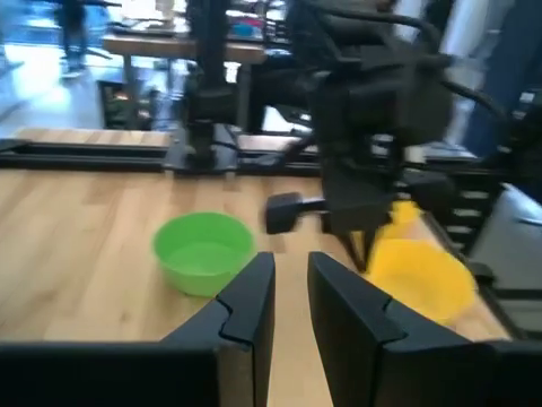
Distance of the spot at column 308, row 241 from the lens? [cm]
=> Roughly 53.9 cm.
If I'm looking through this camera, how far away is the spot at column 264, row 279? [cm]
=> Close to 8.5 cm.
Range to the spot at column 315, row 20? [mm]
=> That's 318 mm.
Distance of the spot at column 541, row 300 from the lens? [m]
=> Estimated at 1.774 m.
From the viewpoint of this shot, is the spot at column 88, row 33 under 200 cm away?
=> Nope
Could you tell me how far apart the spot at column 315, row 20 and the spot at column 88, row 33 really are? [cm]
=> roughly 503.5 cm
